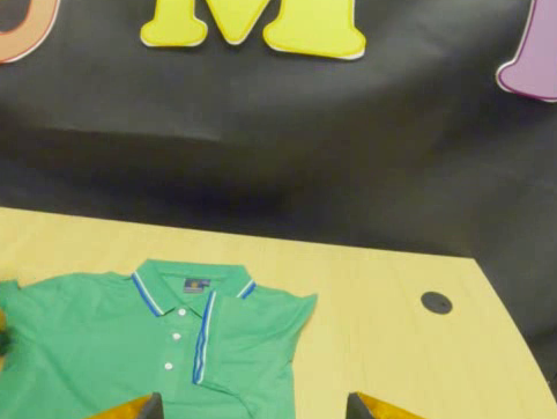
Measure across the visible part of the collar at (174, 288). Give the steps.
Real size ≈ 16.1 cm
Edges: (134, 286), (247, 294)
Size in the image = sqrt((247 - 134)^2 + (294 - 286)^2) = 113 px
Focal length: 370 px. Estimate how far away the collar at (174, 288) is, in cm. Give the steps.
Depth = focal length * real size / size in the image = 370 * 16.1 / 113 = 52.7 cm
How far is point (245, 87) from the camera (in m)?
0.522
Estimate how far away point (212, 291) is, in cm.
50.7
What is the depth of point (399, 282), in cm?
58.1
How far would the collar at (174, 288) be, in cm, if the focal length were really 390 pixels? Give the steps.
Depth = focal length * real size / size in the image = 390 * 16.1 / 113 = 55.6 cm
